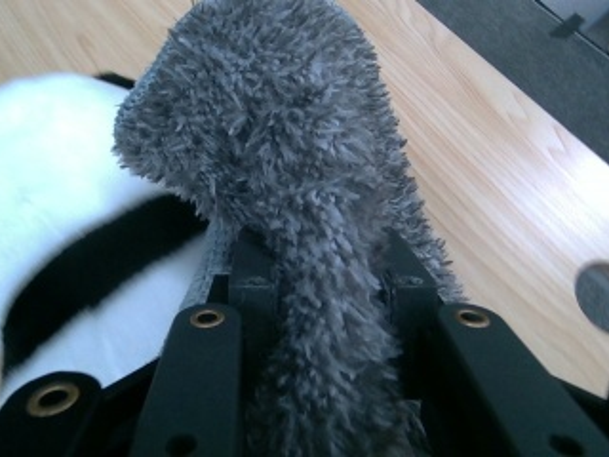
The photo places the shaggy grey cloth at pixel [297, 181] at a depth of 8.7 centimeters.
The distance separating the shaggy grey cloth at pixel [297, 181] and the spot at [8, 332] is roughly 12.3 centimeters.
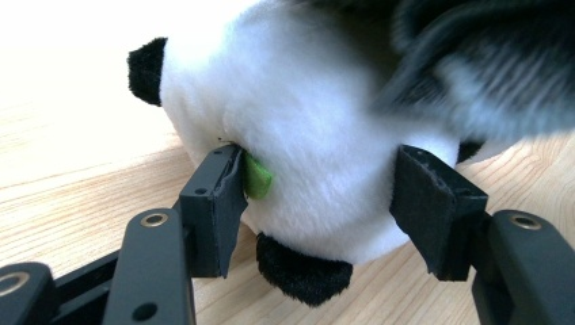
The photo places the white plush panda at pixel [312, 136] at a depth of 10.0 centimeters.
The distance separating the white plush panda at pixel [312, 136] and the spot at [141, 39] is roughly 21.2 centimeters.
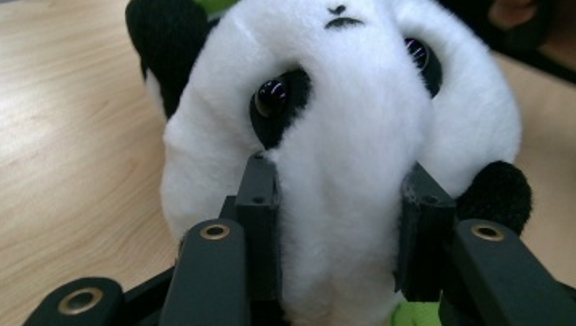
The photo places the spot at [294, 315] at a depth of 9.7 centimeters.
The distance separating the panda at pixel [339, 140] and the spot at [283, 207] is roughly 2.4 centimeters.
